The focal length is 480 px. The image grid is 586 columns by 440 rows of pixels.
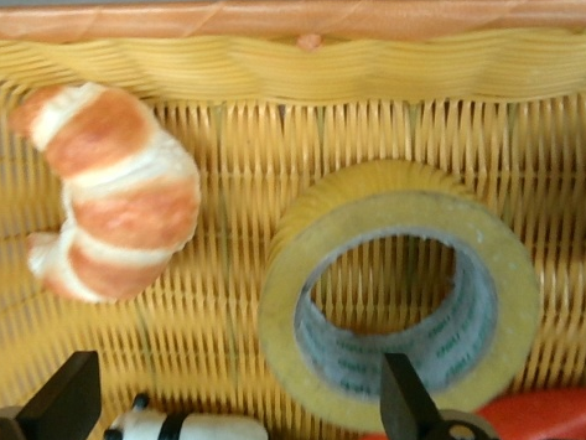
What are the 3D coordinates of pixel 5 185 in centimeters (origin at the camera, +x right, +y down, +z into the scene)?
(-12.8, -1.5, 20.6)

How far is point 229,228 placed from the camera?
238 millimetres

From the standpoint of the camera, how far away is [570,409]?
0.241 m

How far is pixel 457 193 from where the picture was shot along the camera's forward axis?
0.185 meters

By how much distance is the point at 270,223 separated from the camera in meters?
0.236

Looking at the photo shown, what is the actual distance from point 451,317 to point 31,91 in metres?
0.215

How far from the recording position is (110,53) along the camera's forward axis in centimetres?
16.9

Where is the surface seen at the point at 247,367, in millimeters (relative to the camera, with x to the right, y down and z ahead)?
(-25, 80, 263)

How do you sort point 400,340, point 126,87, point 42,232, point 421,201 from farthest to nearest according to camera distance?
point 400,340, point 42,232, point 126,87, point 421,201

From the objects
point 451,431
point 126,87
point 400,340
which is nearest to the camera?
point 451,431

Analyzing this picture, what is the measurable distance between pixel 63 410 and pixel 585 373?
0.246 metres

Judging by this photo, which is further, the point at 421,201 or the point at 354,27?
the point at 421,201

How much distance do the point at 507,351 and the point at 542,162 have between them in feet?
0.278

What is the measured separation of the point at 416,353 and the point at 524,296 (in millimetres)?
63

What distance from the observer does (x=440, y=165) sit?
0.224 meters

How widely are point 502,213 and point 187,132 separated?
0.501 ft

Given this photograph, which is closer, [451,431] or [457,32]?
[451,431]

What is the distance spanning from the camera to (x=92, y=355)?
14.6 centimetres

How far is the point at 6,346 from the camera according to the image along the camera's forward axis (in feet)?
0.726

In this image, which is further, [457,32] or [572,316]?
[572,316]

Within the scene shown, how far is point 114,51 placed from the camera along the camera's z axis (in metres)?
0.167

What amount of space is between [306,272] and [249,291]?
0.067m

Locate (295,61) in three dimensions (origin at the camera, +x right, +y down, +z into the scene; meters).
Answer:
(0.001, -0.057, 0.170)
